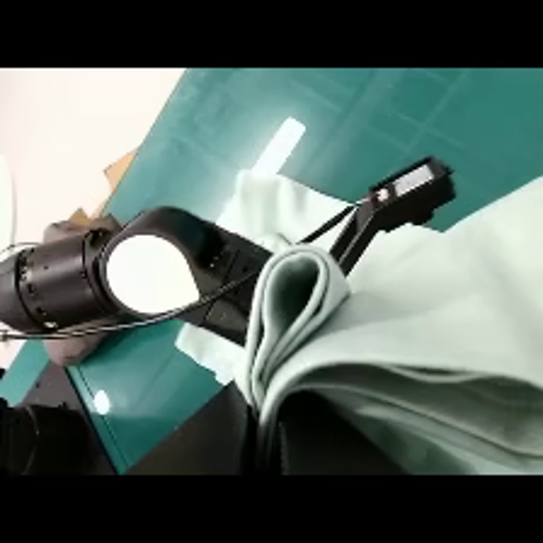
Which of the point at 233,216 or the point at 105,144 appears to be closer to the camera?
the point at 233,216

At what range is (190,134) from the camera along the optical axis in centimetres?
73.5

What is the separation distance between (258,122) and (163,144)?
17.8 cm

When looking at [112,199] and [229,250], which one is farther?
[112,199]

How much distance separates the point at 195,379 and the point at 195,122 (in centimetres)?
34.5

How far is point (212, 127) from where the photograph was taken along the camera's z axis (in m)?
0.707

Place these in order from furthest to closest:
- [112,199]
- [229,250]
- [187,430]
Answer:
[112,199] → [229,250] → [187,430]

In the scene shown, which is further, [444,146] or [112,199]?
[112,199]

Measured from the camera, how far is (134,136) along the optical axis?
0.831 metres

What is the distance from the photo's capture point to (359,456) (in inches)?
4.41

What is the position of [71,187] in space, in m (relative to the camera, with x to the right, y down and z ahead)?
(-0.274, -0.190, 0.927)

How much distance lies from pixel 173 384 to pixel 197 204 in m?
0.222

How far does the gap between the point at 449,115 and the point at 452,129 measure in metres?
0.015

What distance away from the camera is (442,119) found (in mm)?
484

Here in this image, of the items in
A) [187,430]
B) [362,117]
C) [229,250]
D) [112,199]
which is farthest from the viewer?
[112,199]

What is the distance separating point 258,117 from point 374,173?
0.635 ft

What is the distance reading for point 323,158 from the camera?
0.565m

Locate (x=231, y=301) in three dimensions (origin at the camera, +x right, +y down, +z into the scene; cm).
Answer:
(-0.3, 0.0, 36.8)

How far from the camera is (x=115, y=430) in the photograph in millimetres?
687

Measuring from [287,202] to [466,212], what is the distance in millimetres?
189

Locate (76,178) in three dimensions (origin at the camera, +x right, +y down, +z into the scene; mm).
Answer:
(-265, -206, 925)

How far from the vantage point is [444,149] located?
47.6 cm

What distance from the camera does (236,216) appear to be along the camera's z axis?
2.061ft
